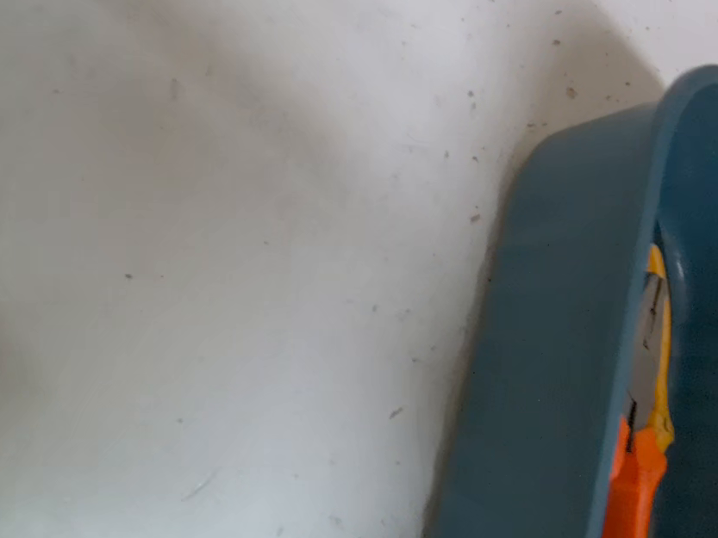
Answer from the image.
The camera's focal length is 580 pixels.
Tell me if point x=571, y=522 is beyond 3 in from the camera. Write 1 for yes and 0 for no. 1
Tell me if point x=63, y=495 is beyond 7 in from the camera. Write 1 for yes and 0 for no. 0
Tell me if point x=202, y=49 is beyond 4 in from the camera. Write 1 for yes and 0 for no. 1
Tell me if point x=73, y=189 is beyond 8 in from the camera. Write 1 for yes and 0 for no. 0
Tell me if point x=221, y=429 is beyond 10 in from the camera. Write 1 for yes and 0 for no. 0
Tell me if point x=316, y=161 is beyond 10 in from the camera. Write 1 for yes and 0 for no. 0
